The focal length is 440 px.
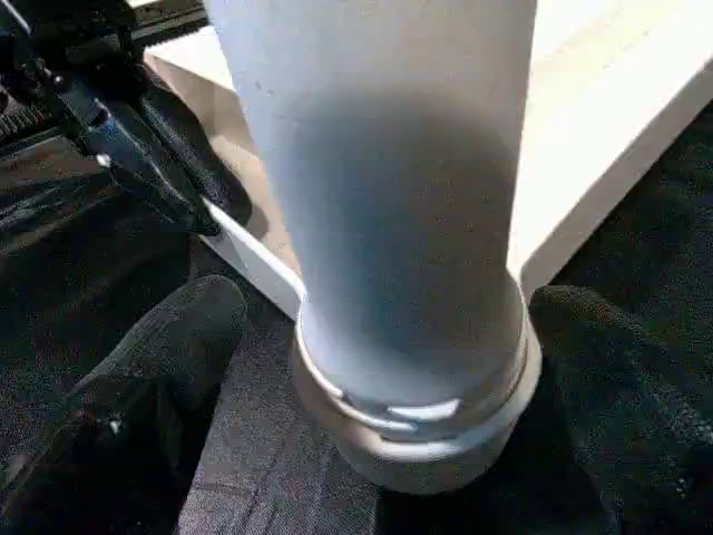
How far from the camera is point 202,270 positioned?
0.741 ft

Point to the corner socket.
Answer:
(423,436)
